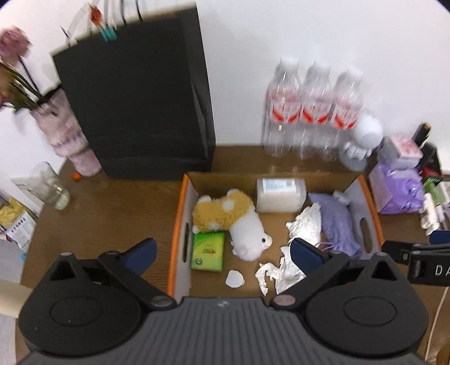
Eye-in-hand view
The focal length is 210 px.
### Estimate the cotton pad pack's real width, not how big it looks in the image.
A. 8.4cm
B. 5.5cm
A. 8.4cm

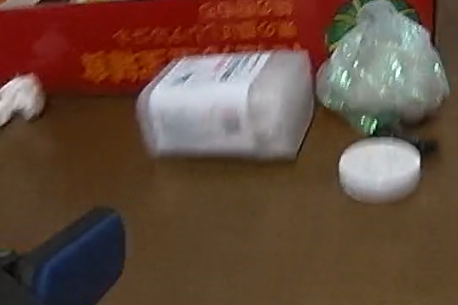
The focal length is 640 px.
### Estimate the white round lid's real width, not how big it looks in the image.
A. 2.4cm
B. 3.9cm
B. 3.9cm

